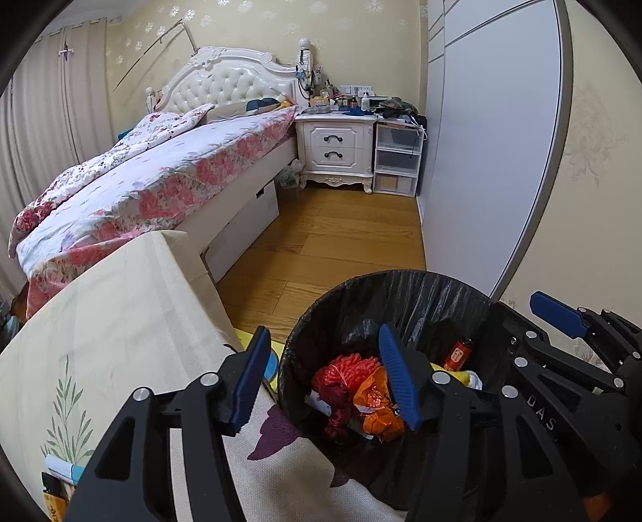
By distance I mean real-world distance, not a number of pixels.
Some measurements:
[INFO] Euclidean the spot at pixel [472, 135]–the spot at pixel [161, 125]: 2.304 m
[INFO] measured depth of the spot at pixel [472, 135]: 0.561 m
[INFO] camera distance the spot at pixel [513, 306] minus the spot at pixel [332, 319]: 0.044 m
